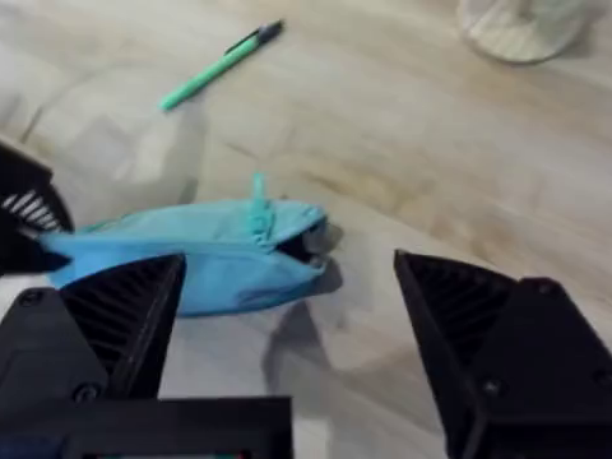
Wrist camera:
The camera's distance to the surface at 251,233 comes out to 32cm.
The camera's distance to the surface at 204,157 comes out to 43cm.
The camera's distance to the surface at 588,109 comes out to 40cm.
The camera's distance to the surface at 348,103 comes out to 42cm.
